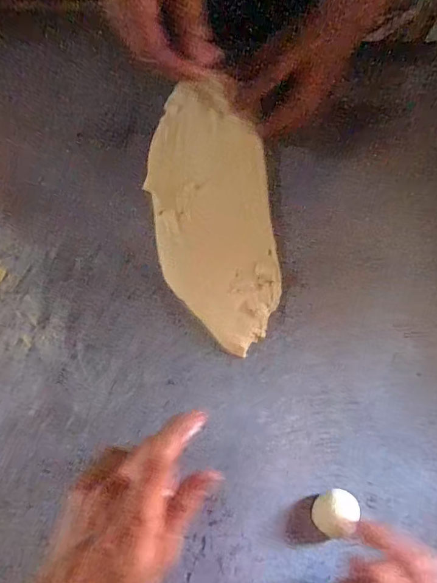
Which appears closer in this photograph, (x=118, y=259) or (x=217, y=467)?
(x=217, y=467)

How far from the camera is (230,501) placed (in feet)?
1.04

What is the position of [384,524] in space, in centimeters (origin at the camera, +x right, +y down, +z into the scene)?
(12.6, 17.6, 31.6)

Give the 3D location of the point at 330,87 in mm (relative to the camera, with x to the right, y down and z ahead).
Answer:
(114, -208, 426)

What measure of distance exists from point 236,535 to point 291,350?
14.8 cm

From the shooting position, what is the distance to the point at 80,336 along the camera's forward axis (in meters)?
0.36

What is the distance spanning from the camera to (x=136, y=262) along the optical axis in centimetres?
39.0

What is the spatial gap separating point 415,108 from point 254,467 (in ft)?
1.26

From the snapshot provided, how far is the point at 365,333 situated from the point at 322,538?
16.5 centimetres

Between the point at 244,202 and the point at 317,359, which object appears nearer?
the point at 317,359

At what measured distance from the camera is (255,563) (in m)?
0.30

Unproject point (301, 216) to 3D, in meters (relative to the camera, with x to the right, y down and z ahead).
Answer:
(0.082, -0.075, 0.415)

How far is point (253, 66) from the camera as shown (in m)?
0.41

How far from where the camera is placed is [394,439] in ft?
1.12

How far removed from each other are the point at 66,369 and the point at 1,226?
0.513 ft

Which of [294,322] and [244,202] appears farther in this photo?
[244,202]

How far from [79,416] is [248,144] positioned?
30.0 cm

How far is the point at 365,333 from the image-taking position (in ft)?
1.20

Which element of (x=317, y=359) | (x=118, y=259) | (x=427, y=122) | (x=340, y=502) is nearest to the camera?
(x=340, y=502)

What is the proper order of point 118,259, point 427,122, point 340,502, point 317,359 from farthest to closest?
point 427,122
point 118,259
point 317,359
point 340,502

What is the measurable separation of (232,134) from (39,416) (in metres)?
0.32

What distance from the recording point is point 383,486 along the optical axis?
0.33 meters

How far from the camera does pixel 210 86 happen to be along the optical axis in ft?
1.44
